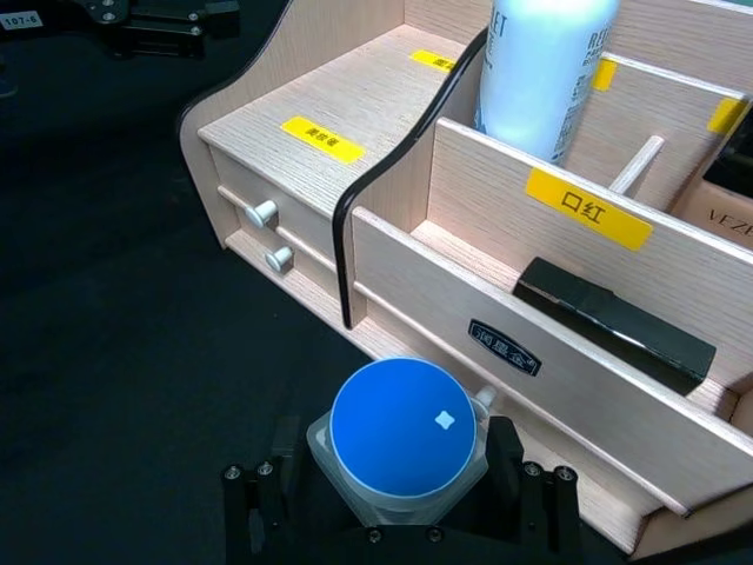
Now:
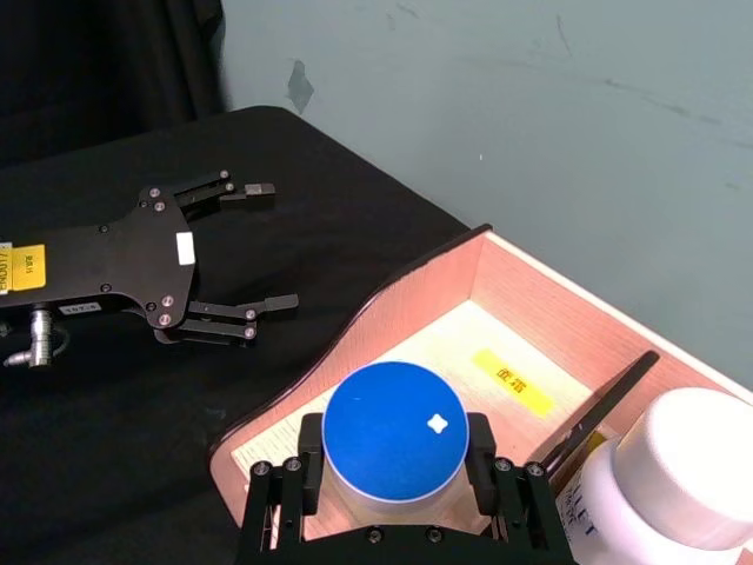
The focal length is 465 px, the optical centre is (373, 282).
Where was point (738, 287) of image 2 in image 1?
out of view
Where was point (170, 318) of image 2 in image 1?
[113, 16]
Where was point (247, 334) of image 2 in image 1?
[193, 32]
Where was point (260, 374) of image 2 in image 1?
hidden
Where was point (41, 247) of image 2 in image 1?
out of view
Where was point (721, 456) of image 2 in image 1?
out of view
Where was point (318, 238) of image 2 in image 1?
hidden
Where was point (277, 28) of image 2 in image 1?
out of view
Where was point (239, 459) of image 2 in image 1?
[206, 135]
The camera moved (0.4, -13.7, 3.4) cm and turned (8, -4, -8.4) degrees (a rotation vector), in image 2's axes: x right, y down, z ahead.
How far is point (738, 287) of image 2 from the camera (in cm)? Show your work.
Match in image 1: out of view, so can't triangulate
Estimated depth ≈ 32.3 cm
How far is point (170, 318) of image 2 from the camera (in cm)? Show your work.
Match in image 1: (113, 16)
Lens distortion: small
Corrected for the turn = (113, 16) rotated by (-8, 4, 8.4) degrees = (202, 74)
Shift in y = 74 - 318 = -244 px
Pixels from centre = 74 - 282 = -208 px
Depth = (focal length × move down - pixels from centre × move ahead) / shift = (465 × (-13.7) - (-208) × 3.4) / (-244) = (-6370.5 - (-707.2)) / (-244) = -5663.3 / (-244) = 23.2 cm
